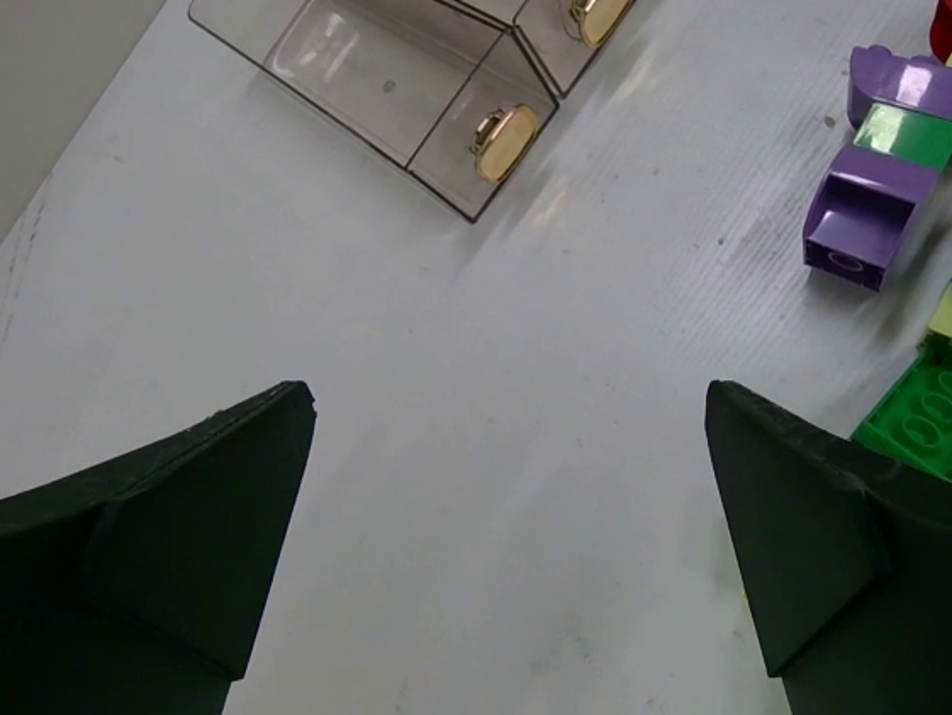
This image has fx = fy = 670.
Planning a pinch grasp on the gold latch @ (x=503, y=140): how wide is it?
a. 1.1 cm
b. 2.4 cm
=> b
